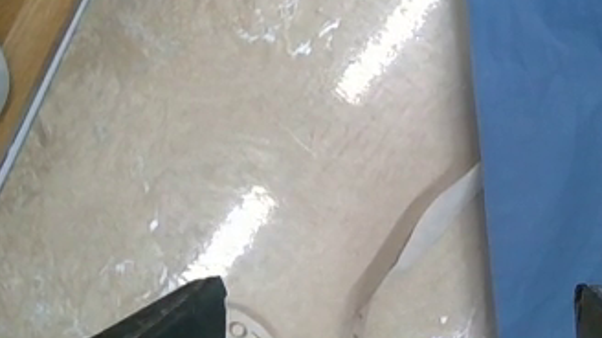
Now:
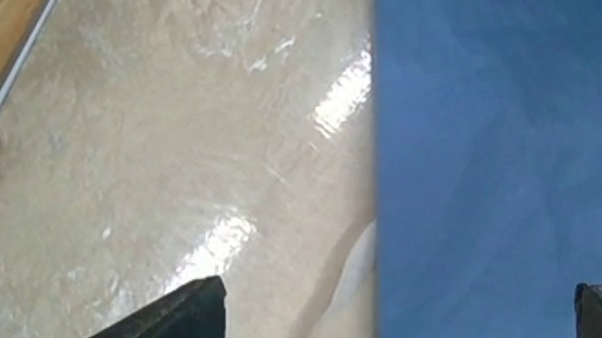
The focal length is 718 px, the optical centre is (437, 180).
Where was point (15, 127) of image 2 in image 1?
[59, 119]
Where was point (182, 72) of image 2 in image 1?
[225, 59]
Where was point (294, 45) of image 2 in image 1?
[339, 27]
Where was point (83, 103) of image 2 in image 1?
[126, 93]
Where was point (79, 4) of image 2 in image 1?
out of view
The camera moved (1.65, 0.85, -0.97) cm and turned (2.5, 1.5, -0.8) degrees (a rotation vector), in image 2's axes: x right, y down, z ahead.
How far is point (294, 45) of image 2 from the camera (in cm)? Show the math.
Same point in image 1: (339, 27)
Lens distortion: small
Corrected for the turn = (339, 27) rotated by (-2.5, -1.5, 0.8) degrees = (323, 57)
Shift in x = 323 - 294 = 29 px
Pixels from centre = 323 - 437 = -114 px
Depth = (focal length × move right - pixels from centre × move ahead) / shift = (718 × 1.65 - (-114) × (-0.97)) / 29 = (1184.7 - 110.58) / 29 = 1074.12 / 29 = 37.0 cm
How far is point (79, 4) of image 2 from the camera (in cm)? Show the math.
Same point in image 1: out of view, so can't triangulate
Depth by eye ≈ 36.3 cm
